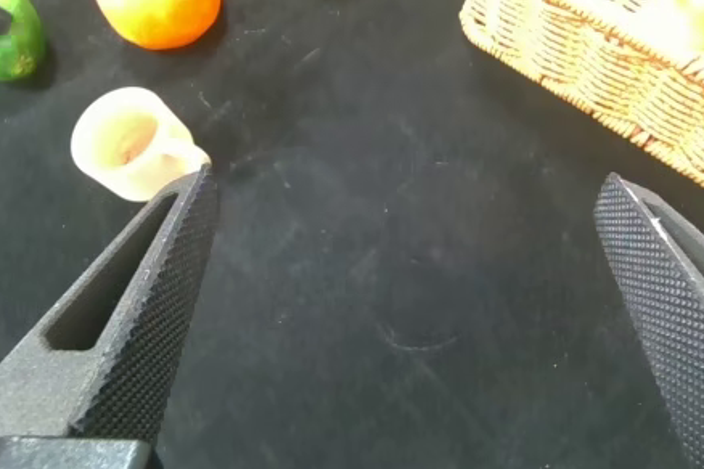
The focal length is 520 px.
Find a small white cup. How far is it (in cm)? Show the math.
Pixel: (134, 150)
Edges: (91, 177), (173, 115)
Size in the image = √((173 - 91)² + (177 - 115)²) = 103 px
True size ≈ 5.3 cm
Depth = focal length · true size / size in the image = 520 · 5.3 / 103 = 26.8 cm
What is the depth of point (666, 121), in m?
0.235
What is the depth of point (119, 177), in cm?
27.3
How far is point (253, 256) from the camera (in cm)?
27.7
